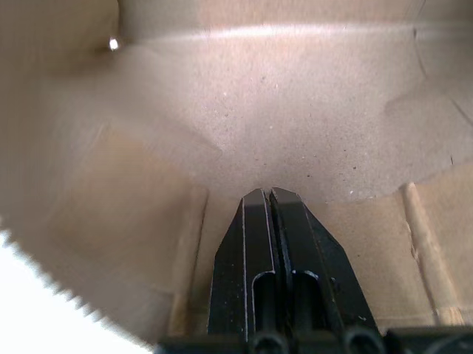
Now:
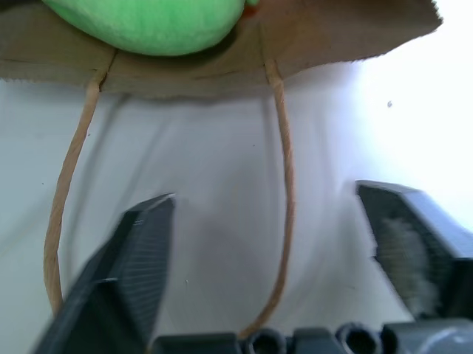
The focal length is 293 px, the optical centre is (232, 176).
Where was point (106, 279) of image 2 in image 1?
on the gripper
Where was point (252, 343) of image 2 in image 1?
on the gripper
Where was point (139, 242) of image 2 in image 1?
on the gripper
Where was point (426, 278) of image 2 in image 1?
on the gripper
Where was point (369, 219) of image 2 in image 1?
on the gripper
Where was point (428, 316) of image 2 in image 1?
on the gripper
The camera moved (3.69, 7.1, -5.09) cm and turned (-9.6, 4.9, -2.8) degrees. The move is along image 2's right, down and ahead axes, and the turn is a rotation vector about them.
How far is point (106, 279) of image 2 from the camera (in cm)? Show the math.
In image 1: it moves with the camera, so can't triangulate
Depth ≈ 6.1 cm
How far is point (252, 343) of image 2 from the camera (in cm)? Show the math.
In image 1: it moves with the camera, so can't triangulate
Depth ≈ 6.3 cm
